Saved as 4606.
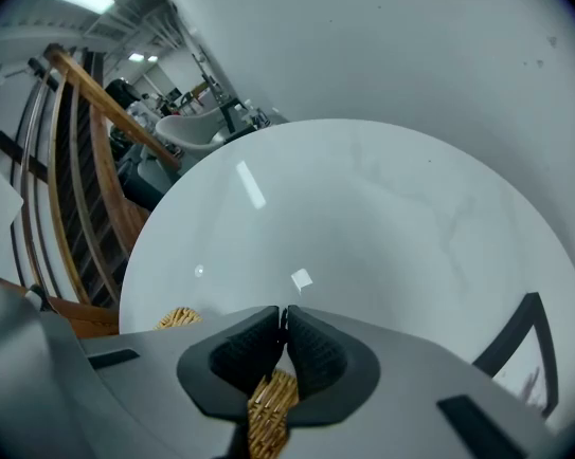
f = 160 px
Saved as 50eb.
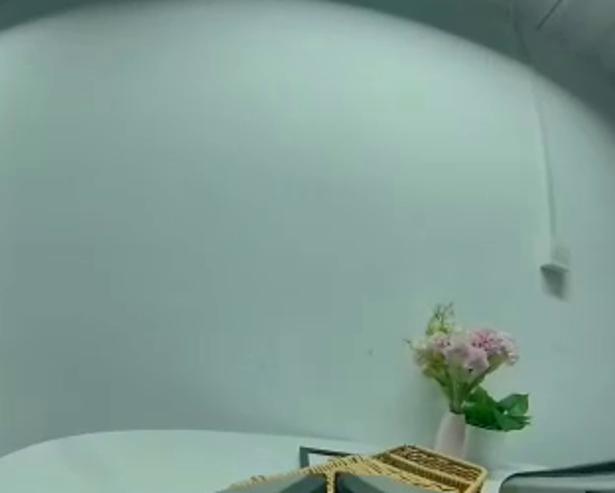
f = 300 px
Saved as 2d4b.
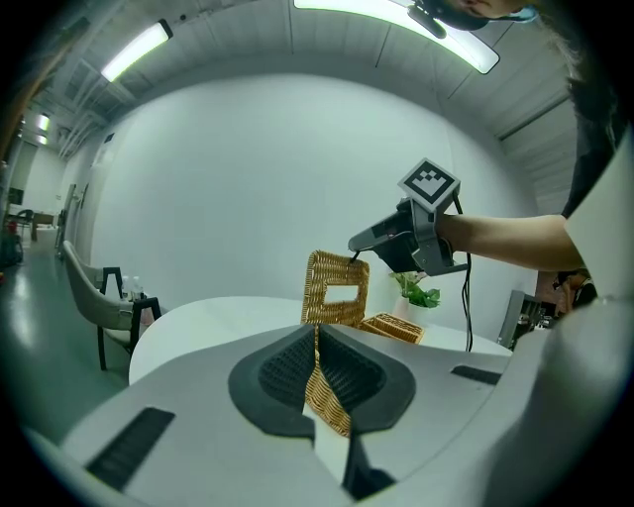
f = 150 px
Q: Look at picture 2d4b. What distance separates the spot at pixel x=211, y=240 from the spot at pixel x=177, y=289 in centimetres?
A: 37.2 cm.
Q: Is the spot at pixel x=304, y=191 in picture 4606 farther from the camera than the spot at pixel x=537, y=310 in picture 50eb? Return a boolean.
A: False
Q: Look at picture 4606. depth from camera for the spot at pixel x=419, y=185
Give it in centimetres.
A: 12.7 cm.
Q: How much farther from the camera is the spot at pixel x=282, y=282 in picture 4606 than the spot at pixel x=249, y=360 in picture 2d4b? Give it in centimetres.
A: 7.8 cm.
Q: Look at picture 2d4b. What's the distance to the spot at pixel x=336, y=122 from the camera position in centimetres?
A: 69.4 cm.
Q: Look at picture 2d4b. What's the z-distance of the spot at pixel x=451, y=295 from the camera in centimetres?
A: 71.3 cm.
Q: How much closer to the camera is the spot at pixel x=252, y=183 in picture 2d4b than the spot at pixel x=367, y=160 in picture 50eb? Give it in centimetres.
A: 15.2 cm.
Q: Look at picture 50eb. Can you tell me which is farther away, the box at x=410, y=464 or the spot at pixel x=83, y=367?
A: The spot at pixel x=83, y=367.
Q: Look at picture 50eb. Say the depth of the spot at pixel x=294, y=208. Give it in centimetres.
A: 76.8 cm.
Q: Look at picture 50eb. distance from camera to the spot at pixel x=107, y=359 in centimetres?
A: 62.9 cm.
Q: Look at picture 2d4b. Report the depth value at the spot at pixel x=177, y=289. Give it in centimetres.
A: 65.7 cm.
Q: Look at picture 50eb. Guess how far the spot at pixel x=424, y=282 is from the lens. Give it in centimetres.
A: 72.8 cm.
